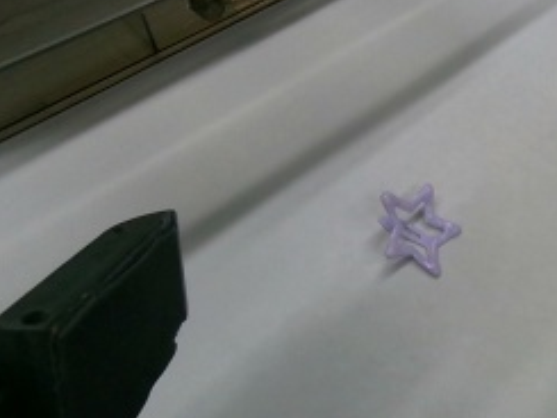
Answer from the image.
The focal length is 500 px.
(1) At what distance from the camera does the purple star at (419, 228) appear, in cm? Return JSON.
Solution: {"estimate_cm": 15.6}
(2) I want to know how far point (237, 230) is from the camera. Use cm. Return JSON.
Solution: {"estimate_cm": 16.3}
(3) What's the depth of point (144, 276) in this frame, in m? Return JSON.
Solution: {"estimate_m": 0.079}
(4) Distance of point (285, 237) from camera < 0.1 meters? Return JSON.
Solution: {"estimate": false}
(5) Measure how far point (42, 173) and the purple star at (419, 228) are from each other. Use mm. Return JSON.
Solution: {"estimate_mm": 131}
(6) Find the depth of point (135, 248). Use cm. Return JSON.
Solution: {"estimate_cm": 8.0}
